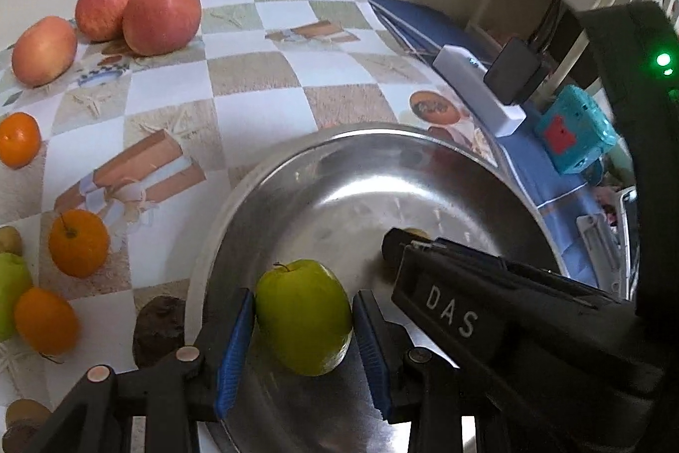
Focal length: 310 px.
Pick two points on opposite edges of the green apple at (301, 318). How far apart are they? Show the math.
Physical size ~ 3.5 cm
Opposite edges: (259, 327), (350, 309)
Size in pixels = sqrt((350 - 259)**2 + (327 - 309)**2) = 93 px
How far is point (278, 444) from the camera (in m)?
0.112
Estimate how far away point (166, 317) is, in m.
0.116
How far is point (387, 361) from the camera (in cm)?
7.3
